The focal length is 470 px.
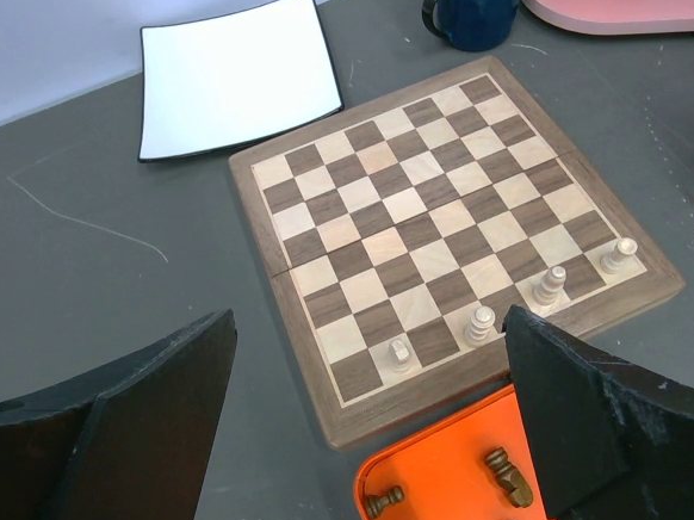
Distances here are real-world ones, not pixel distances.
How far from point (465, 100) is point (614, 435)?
0.412m

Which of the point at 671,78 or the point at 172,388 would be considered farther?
the point at 671,78

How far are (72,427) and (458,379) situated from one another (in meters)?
0.288

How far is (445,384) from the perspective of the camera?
12.86 inches

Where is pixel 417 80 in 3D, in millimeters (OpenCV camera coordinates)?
(77, -193, 498)

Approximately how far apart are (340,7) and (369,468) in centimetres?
52.4

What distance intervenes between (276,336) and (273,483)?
0.110 m

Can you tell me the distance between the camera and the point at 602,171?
1.358 ft

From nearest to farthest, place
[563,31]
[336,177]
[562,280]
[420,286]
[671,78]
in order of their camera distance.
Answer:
[562,280], [420,286], [336,177], [671,78], [563,31]

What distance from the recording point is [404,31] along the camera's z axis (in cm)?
53.7

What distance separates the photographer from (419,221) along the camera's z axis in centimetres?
38.9

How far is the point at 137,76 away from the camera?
0.567 metres

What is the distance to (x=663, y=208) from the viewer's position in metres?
0.389

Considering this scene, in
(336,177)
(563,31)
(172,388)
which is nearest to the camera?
(172,388)

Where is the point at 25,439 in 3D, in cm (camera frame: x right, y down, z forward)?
(-4.2, 2.4, 6.2)

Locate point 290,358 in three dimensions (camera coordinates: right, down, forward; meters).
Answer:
(-0.045, 0.079, 0.377)

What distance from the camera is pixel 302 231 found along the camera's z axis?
401 millimetres

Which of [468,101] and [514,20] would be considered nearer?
[468,101]

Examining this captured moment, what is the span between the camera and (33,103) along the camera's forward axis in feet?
1.901

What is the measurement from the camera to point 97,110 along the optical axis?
1.803 ft

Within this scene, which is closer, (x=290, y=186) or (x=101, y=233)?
(x=290, y=186)

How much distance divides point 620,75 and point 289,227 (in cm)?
37.1

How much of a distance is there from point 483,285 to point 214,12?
480mm
